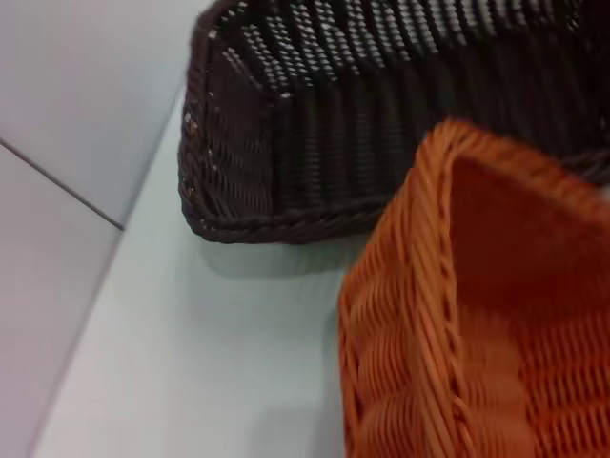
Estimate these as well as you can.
Estimate the camera's range to point (413, 90). A rough figure will do.
I'd estimate 19 inches.

Point (560, 73) and point (132, 264): which of them is farther from the lens?
Point (132, 264).

camera to point (291, 148) distance pls
A rough figure will do.
Depth: 20 inches.

Estimate depth: point (83, 191). A rough figure will do.
Depth: 20 inches.

What distance separates point (362, 155) from the camera? A rough figure will do.
About 19 inches.

what is distance of point (453, 114) to the camera
A rough figure will do.
I'd estimate 18 inches.

